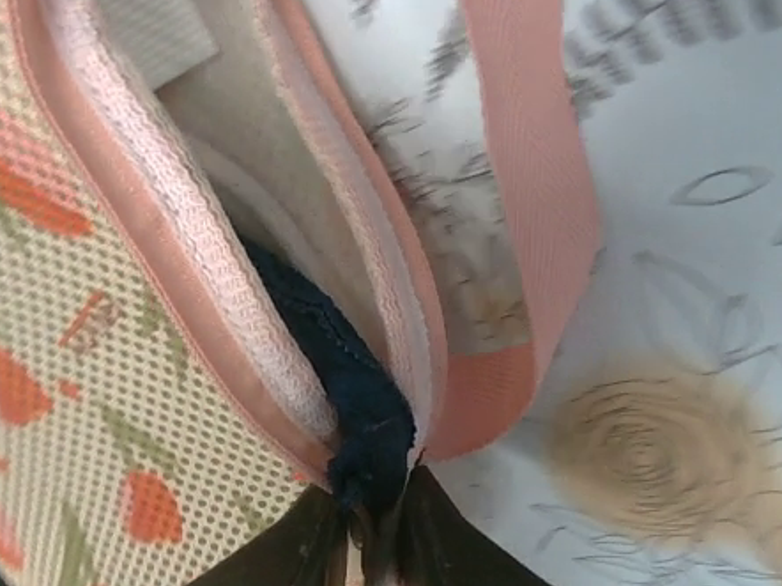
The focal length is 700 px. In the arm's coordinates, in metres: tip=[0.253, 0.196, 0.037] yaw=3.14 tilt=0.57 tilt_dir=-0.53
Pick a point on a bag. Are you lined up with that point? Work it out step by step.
Bag: pixel (55, 137)
Spot straight below the gripper: (416, 428)
Gap right in the image ≈ -0.047 m
Gap up in the image ≈ 0.071 m
Image right, in the arm's axes = (cos(yaw), sin(yaw)) = (cos(3.14), sin(3.14)) = (-1.000, 0.002)
Image up, in the arm's axes = (-sin(yaw), cos(yaw)) = (-0.002, -1.000)
Move = gap right × image right + gap up × image up = -0.047 × (-1.000, 0.002) + 0.071 × (-0.002, -1.000) = (0.047, -0.071) m
New position = tip + move = (0.253, 0.196) + (0.047, -0.071) = (0.300, 0.125) m
Distance to move = √(0.047² + (-0.071)²) = 0.085 m
Lined up (within 0.02 m)? 0.085 ≥ 0.02, so no
